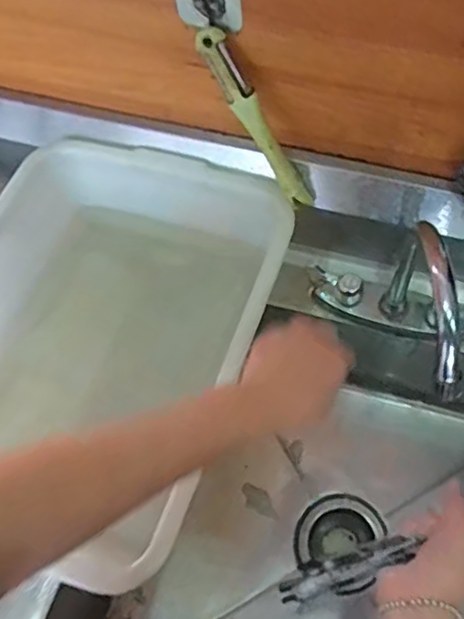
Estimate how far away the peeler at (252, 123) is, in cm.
58.1
